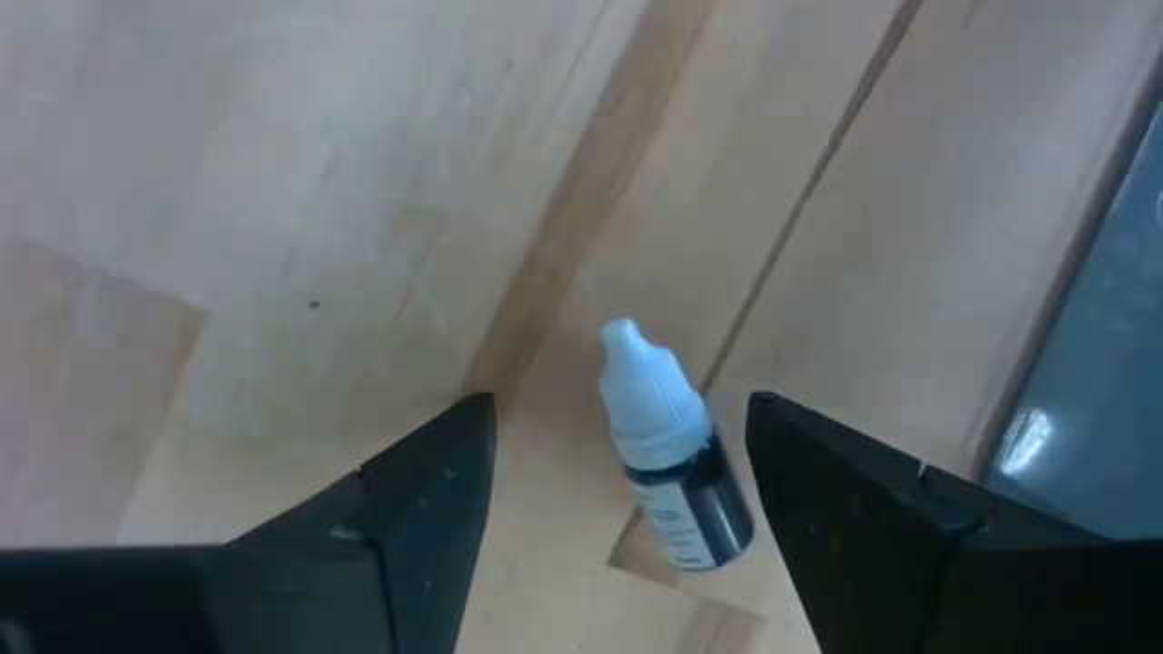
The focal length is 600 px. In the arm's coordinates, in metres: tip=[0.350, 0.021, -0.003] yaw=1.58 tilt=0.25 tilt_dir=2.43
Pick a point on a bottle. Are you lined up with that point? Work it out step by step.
Bottle: pixel (671, 451)
Spot straight below the gripper: (636, 427)
Offset right in the picture ≈ 0.004 m
Offset up in the picture ≈ -0.001 m
Picture right, in the arm's axes = (cos(yaw), sin(yaw)) = (cos(1.58), sin(1.58)) = (-0.009, 1.000)
Picture up, in the arm's axes = (-sin(yaw), cos(yaw)) = (-1.000, -0.009)
Move = offset right × picture right + offset up × picture up = 0.004 × (-0.009, 1.000) + (-0.001) × (-1.000, -0.009) = (0.001, 0.004) m
Goal = tip + move = (0.350, 0.021) + (0.001, 0.004) = (0.351, 0.025) m
Length of the move = √(0.001² + 0.004²) = 0.004 m
Lined up (within 0.02 m)? 0.004 < 0.02, so yes
